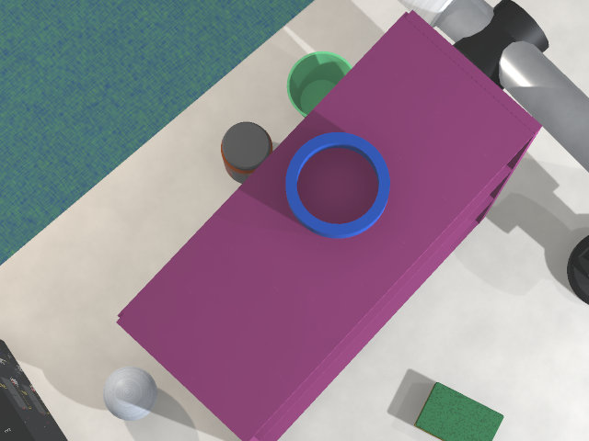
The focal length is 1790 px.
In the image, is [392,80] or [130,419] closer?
[392,80]

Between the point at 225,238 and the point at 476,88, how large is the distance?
275 mm

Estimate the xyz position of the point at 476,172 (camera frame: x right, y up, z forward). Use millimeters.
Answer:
(170, 45, 1677)

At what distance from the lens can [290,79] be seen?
7.219 feet

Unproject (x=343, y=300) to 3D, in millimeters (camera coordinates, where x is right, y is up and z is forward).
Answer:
(46, -75, 1660)

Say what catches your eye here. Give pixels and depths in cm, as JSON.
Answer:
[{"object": "jar", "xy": [245, 150], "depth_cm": 216.9}]

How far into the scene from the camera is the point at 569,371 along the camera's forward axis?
7.323 ft

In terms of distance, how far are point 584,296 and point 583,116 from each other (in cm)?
41.1

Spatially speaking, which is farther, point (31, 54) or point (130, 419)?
point (31, 54)

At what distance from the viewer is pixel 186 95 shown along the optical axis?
2962 millimetres

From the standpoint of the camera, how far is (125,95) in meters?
2.96

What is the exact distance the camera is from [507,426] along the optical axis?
2.22m

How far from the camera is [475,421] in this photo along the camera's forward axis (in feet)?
7.20

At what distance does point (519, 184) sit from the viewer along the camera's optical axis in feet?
7.44

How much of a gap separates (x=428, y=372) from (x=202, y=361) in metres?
0.64

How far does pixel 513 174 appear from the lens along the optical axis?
227.0cm

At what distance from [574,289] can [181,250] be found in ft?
2.37

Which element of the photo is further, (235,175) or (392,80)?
(235,175)
